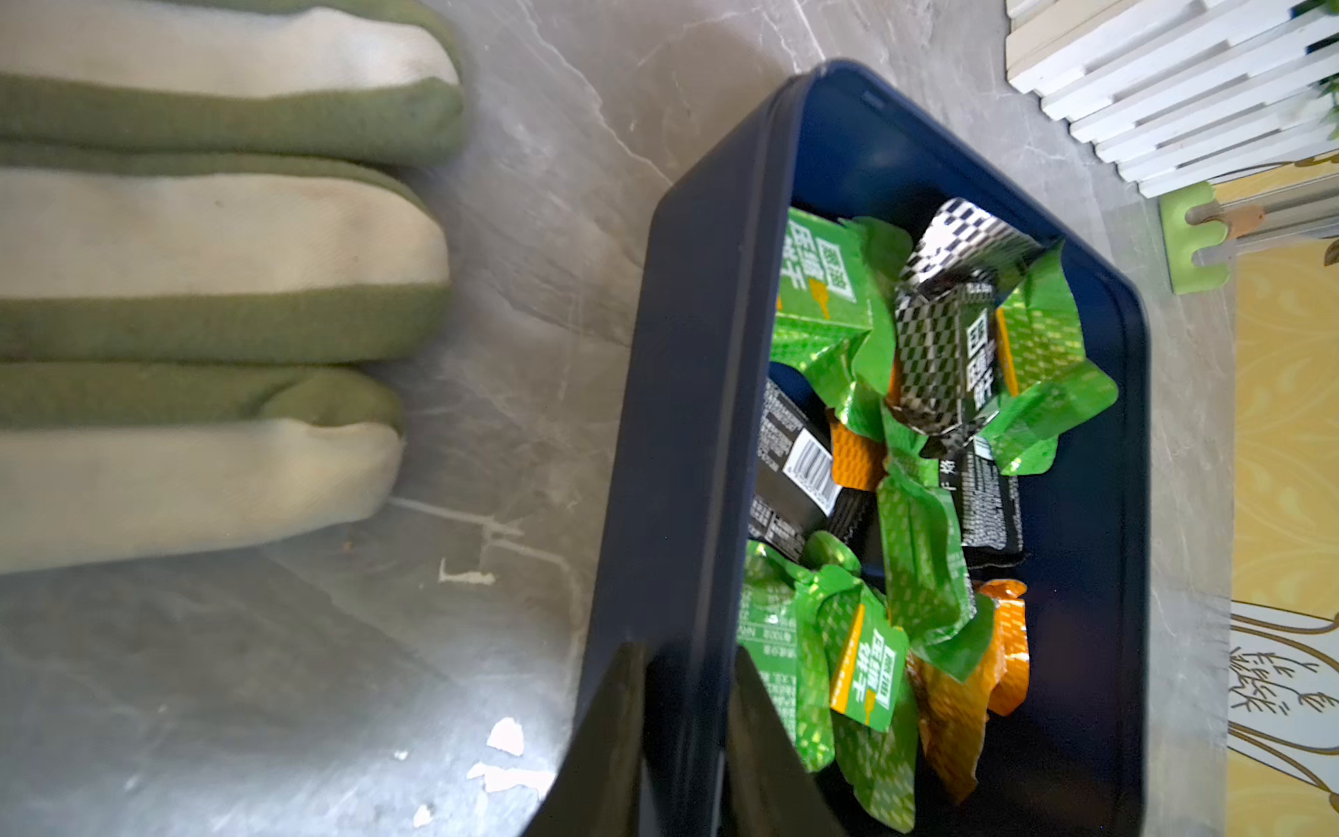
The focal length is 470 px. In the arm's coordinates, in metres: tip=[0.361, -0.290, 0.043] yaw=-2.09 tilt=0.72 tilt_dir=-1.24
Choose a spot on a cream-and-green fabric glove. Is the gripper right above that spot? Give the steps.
Cream-and-green fabric glove: at (155, 457)
Going straight down, the gripper lands at: (672, 670)
Gap right in the image ≈ -0.086 m
Gap up in the image ≈ 0.041 m
Image right, in the arm's axes = (cos(yaw), sin(yaw)) = (cos(-2.09), sin(-2.09)) = (-0.496, -0.868)
Image up, in the arm's axes = (-sin(yaw), cos(yaw)) = (0.868, -0.496)
Move = gap right × image right + gap up × image up = -0.086 × (-0.496, -0.868) + 0.041 × (0.868, -0.496) = (0.078, 0.054) m
Target = tip + move = (0.361, -0.290) + (0.078, 0.054) = (0.439, -0.236) m
Length of the move = √(0.078² + 0.054²) = 0.095 m
Lined up (within 0.02 m)? 0.095 ≥ 0.02, so no
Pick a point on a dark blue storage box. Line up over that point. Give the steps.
Dark blue storage box: at (839, 149)
Going straight down, the gripper lands at: (672, 670)
Gap right in the image ≈ 0.052 m
Gap up in the image ≈ 0.116 m
Image right, in the arm's axes = (cos(yaw), sin(yaw)) = (cos(-2.09), sin(-2.09)) = (-0.496, -0.868)
Image up, in the arm's axes = (-sin(yaw), cos(yaw)) = (0.868, -0.496)
Move = gap right × image right + gap up × image up = 0.052 × (-0.496, -0.868) + 0.116 × (0.868, -0.496) = (0.075, -0.103) m
Target = tip + move = (0.361, -0.290) + (0.075, -0.103) = (0.436, -0.393) m
Length of the move = √(0.075² + (-0.103)²) = 0.127 m
Already lined up (within 0.02 m)? 0.127 ≥ 0.02, so no
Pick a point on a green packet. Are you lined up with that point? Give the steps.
Green packet: at (834, 338)
Going straight down, the gripper lands at: (672, 670)
Gap right in the image ≈ 0.060 m
Gap up in the image ≈ 0.070 m
Image right, in the arm's axes = (cos(yaw), sin(yaw)) = (cos(-2.09), sin(-2.09)) = (-0.496, -0.868)
Image up, in the arm's axes = (-sin(yaw), cos(yaw)) = (0.868, -0.496)
Move = gap right × image right + gap up × image up = 0.060 × (-0.496, -0.868) + 0.070 × (0.868, -0.496) = (0.031, -0.087) m
Target = tip + move = (0.361, -0.290) + (0.031, -0.087) = (0.392, -0.377) m
Length of the move = √(0.031² + (-0.087)²) = 0.092 m
Lined up (within 0.02 m)? 0.092 ≥ 0.02, so no
